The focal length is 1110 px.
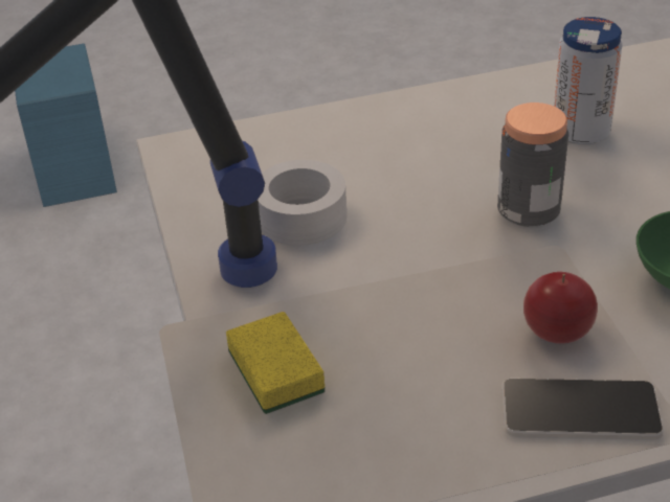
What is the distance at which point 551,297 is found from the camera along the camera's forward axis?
45.73 inches

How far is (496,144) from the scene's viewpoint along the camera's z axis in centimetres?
150.3

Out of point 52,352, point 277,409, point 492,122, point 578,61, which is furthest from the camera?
point 52,352

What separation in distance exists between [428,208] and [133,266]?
1.48 meters

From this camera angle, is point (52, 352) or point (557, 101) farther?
point (52, 352)

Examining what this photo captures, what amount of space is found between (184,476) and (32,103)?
107.0cm

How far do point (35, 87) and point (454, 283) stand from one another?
5.958 ft

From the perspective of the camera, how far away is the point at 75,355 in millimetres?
2506

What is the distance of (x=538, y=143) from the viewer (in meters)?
1.28

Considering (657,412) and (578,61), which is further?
(578,61)

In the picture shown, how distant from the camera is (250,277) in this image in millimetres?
1283

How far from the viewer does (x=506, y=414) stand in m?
1.12

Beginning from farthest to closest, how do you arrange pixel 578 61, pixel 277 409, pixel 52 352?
pixel 52 352 > pixel 578 61 > pixel 277 409

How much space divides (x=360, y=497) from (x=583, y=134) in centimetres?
65.0

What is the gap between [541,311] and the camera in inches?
45.84

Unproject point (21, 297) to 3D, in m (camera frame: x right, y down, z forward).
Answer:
(-0.751, 0.112, 2.668)

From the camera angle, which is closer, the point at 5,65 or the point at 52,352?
the point at 5,65

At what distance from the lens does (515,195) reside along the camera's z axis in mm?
1334

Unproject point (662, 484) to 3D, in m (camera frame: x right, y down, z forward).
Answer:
(0.633, 0.453, 2.155)

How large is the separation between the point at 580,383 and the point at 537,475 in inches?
4.97

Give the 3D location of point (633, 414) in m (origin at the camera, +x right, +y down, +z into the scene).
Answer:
(0.298, 0.163, 1.109)

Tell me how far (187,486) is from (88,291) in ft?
2.21

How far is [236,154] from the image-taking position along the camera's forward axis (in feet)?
3.92
